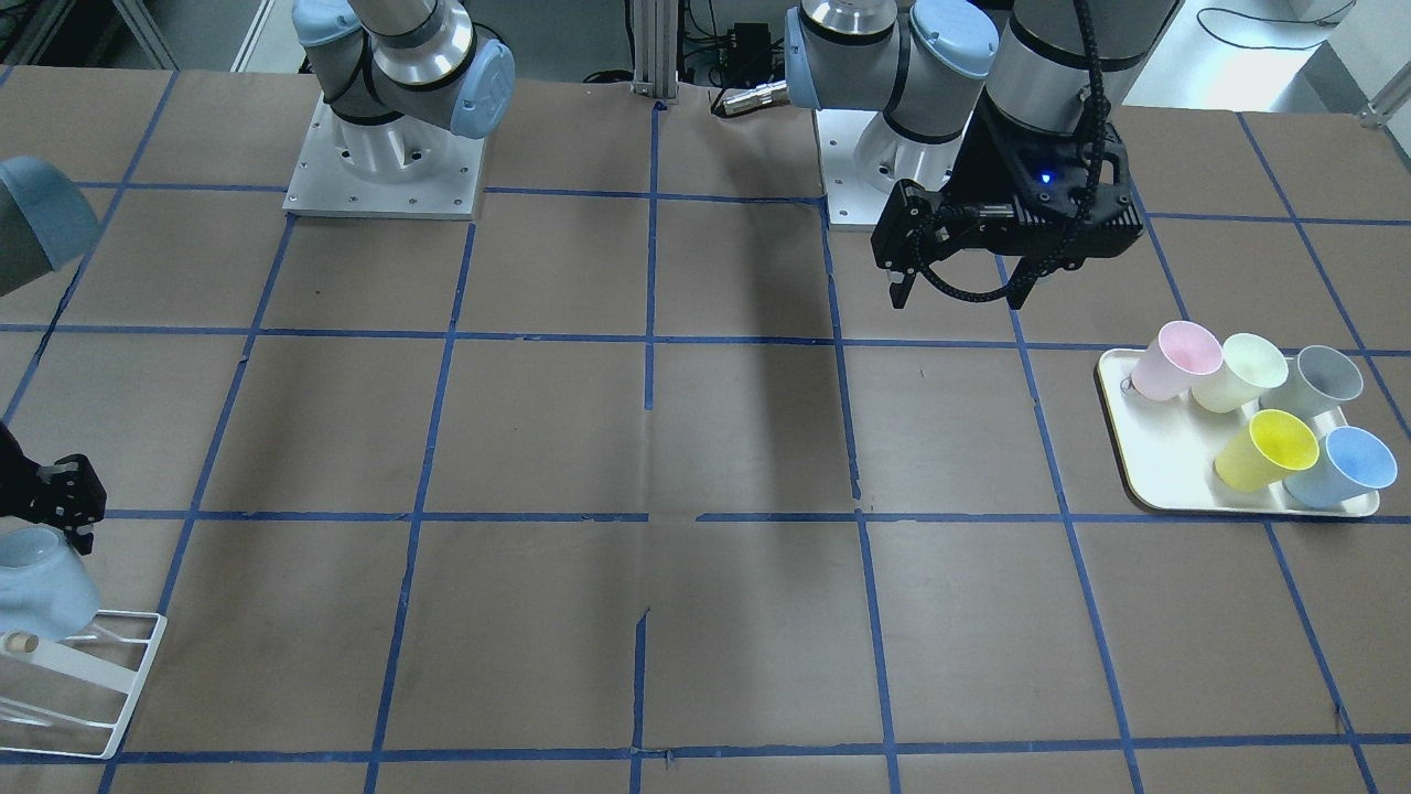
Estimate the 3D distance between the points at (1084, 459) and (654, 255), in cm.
59.5
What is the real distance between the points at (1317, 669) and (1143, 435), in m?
0.293
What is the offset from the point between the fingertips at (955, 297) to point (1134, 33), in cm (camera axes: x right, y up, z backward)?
2.4, 10.4, 20.8
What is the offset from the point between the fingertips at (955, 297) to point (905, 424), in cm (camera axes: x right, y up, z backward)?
4.8, -10.8, -33.6
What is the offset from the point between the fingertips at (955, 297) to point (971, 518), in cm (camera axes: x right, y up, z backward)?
10.6, -21.3, -27.3
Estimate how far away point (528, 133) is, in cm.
114.5
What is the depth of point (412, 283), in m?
0.995
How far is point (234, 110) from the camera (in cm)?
114.1
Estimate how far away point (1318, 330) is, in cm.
103.2
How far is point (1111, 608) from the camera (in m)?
0.828
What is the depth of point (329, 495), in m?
0.846
